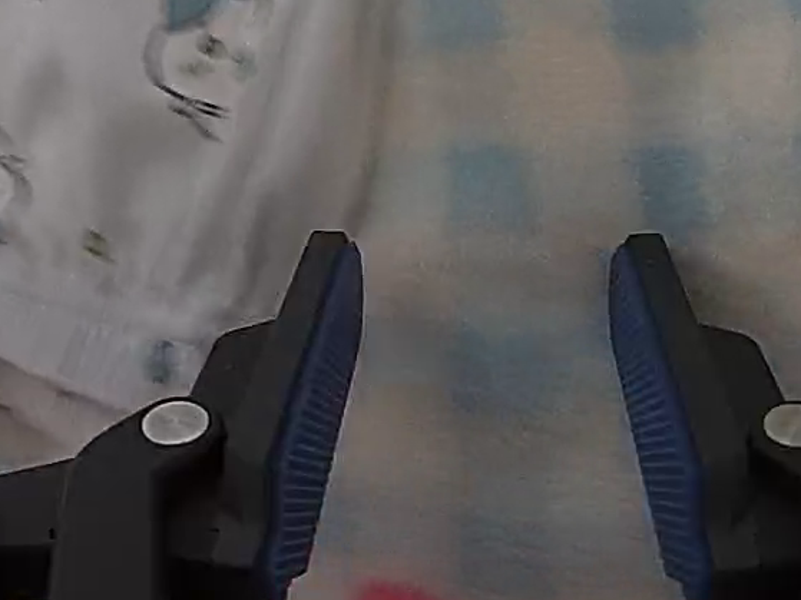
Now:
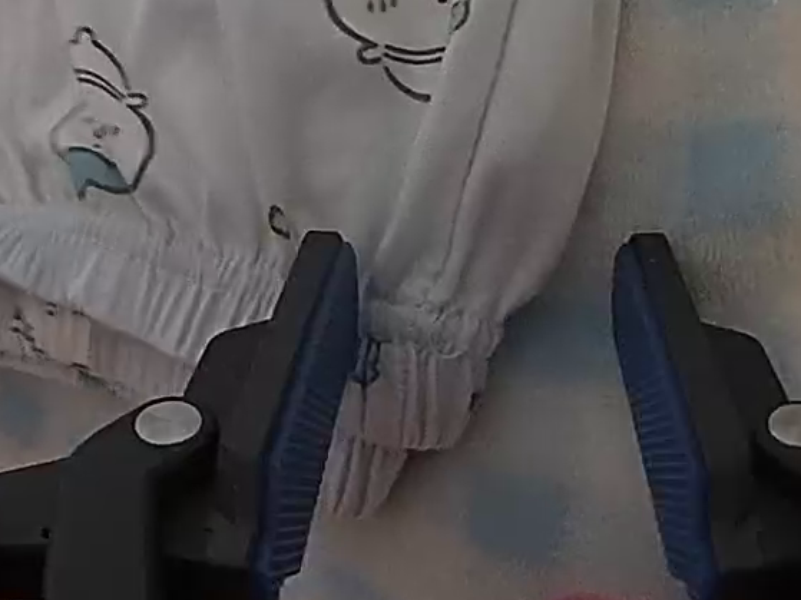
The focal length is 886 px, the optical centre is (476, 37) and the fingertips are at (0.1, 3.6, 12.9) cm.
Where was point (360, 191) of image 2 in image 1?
[162, 226]
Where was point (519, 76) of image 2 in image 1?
[284, 123]
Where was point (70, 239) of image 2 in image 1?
out of view
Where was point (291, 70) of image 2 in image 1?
[119, 129]
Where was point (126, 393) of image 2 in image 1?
[21, 417]
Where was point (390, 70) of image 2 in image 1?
[200, 123]
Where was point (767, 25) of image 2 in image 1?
[495, 67]
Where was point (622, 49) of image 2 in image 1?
[382, 92]
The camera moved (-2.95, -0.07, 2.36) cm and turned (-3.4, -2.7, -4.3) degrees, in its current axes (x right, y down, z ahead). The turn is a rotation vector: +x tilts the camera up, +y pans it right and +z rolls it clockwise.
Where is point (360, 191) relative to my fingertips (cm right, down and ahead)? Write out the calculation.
Same point in image 1: (162, 226)
Lens distortion: too large to triangulate
Estimated depth ≈ 13.1 cm
Right of the camera = (x − centre x) × depth / focal length = (360 − 476) × 13.1 / 886 = -1.7 cm
Down from the camera = (y − centre y) × depth / focal length = (191 − 37) × 13.1 / 886 = 2.3 cm
Offset = (right, down, depth) − fingertips = (-1.7, 2.3, 13.1) − (0.1, 3.6, 12.9) = (-1.8, -1.3, 0.2) cm
Is that point where the fingertips would close? maybe
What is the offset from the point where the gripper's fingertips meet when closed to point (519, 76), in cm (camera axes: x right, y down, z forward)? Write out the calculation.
Same point in image 1: (284, 123)
Lens distortion: small
With the camera's turn undone = (284, 123) rotated by (3.4, 2.7, 4.3) degrees = (324, 57)
Disparity in x = 324 − 519 = -195 px
Pixels from centre = 324 − 476 = -152 px
Depth = (focal length × move right − pixels from centre × move ahead) / disparity = (886 × (-2.95) − (-152) × 2.36) / (-195) = (-2613.7 − (-358.72)) / (-195) = -2254.98 / (-195) = 11.6 cm
Right of the camera = (x − centre x) × depth / focal length = (519 − 476) × 11.6 / 886 = 0.6 cm
Down from the camera = (y − centre y) × depth / focal length = (76 − 37) × 11.6 / 886 = 0.5 cm
Offset = (right, down, depth) − fingertips = (0.6, 0.5, 11.6) − (0.1, 3.6, 12.9) = (0.5, -3.1, -1.3) cm
Is that point where the fingertips would close? no
